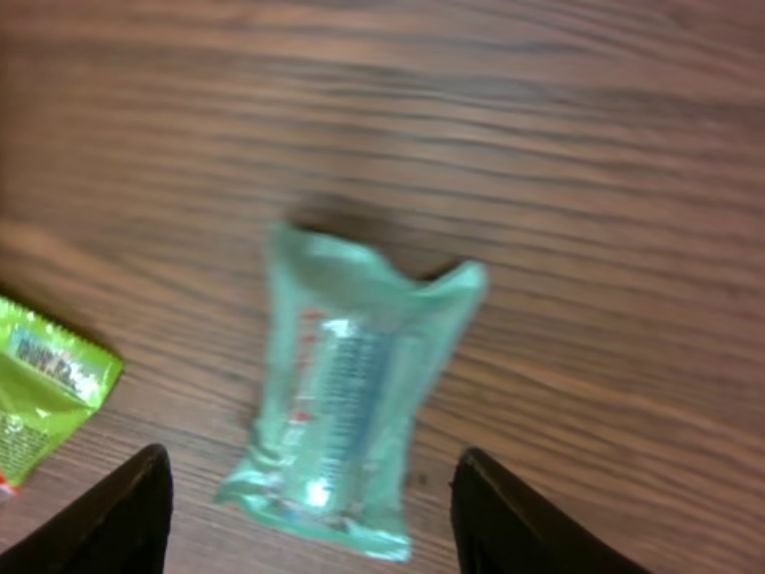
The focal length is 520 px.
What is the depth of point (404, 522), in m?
0.231
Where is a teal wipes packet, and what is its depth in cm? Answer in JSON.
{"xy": [368, 326], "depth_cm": 17.3}
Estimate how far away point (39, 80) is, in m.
0.203
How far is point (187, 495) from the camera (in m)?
0.240
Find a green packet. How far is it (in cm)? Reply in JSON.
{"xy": [29, 375], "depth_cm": 21.9}
